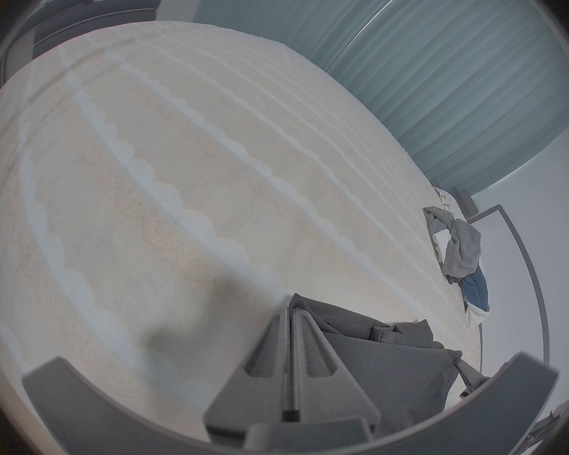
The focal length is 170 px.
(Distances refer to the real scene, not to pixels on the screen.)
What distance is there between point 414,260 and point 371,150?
0.282 m

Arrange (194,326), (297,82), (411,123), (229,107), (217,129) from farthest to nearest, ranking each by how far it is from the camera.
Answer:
(411,123) > (297,82) > (229,107) > (217,129) > (194,326)

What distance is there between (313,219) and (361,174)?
16.4 cm

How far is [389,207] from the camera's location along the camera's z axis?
0.863 ft

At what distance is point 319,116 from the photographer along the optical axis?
279 mm

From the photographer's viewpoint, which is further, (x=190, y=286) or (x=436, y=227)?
(x=436, y=227)

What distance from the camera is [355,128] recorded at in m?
0.380

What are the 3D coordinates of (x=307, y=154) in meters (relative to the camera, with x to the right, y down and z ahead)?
(0.028, -0.090, 0.194)

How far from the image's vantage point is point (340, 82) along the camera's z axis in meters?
0.987

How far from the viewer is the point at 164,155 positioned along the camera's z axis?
103 mm

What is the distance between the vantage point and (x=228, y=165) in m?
0.129

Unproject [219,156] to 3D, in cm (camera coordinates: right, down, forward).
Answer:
(-5.4, -5.9, 12.8)

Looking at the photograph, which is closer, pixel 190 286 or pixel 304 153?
pixel 190 286

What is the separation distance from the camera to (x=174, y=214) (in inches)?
3.65

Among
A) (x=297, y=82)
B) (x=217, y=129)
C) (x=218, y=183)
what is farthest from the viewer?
(x=297, y=82)

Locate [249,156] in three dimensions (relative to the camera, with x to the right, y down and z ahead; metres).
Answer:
(-0.032, -0.064, 0.144)

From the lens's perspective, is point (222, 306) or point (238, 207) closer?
point (222, 306)

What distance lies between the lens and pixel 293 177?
0.161 meters

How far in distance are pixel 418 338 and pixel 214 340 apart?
0.736 ft

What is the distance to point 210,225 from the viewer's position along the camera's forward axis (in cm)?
10.2

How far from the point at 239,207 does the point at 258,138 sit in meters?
0.089

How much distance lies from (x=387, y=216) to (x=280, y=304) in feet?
0.743

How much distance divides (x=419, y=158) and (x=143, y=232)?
1.719 metres
